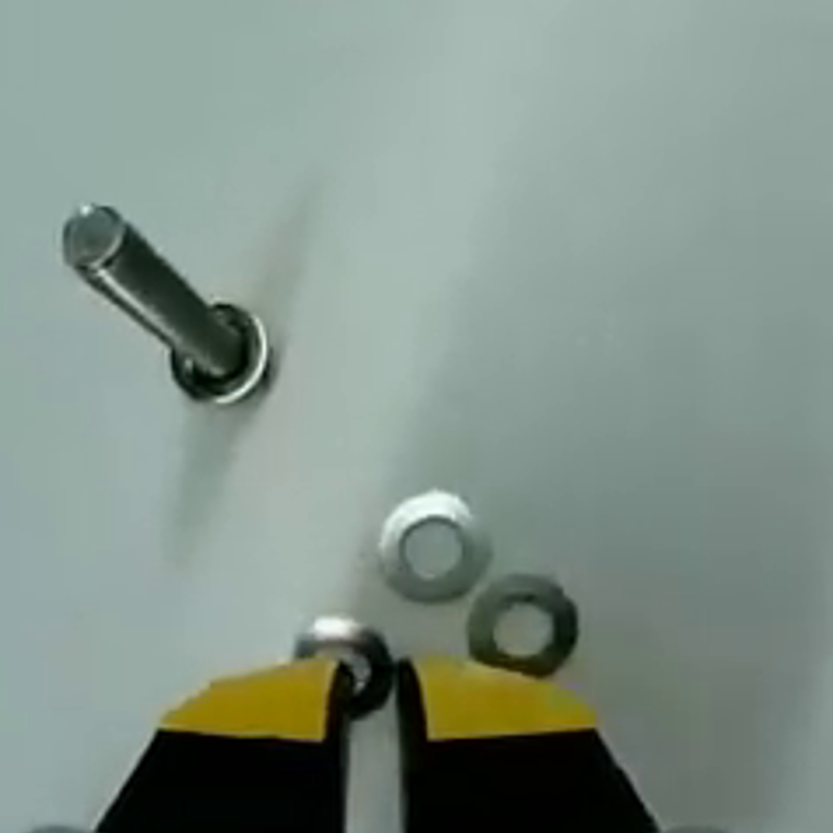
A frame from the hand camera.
Can you tell whether the small silver washer located at x=435, y=512 is broader than 0.79 cm? True or false?
True.
